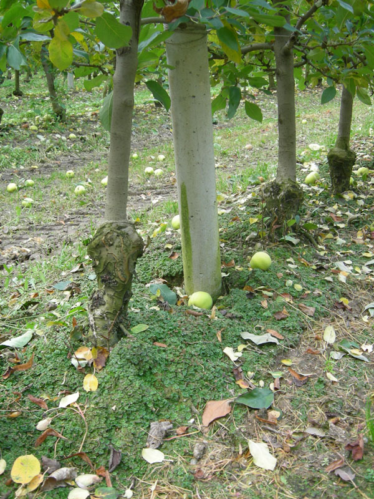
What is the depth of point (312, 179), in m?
2.565
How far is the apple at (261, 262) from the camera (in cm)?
195.0
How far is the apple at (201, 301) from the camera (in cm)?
175.0
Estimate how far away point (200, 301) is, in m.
1.716
